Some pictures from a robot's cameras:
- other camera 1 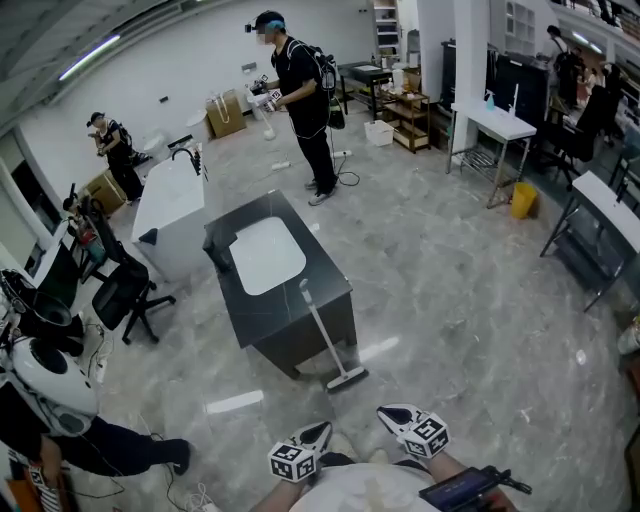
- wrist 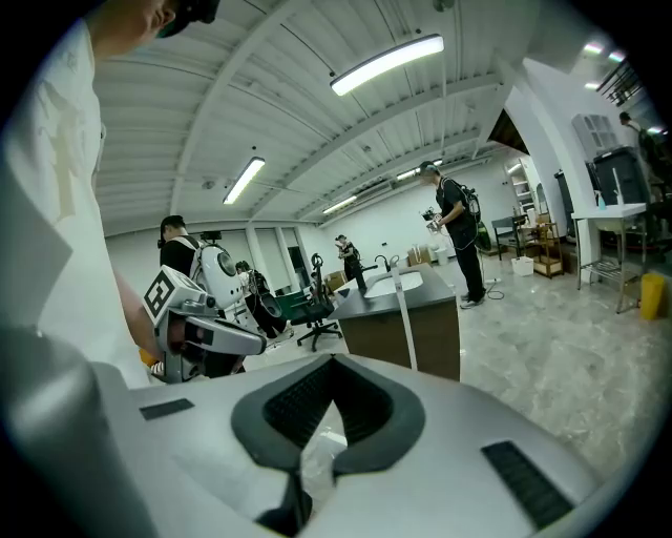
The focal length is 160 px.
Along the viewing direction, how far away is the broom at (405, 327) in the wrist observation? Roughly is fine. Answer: 48 cm
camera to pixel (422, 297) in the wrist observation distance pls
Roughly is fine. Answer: 50 cm
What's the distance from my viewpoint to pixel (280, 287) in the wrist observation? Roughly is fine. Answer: 433 cm
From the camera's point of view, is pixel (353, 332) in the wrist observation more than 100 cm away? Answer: no
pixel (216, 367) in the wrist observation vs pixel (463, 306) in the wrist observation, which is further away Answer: pixel (463, 306) in the wrist observation
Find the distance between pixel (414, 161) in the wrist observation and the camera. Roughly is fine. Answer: 302 cm
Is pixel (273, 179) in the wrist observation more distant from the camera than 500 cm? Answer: no
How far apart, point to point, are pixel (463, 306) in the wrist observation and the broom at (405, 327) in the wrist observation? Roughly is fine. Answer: 175 cm
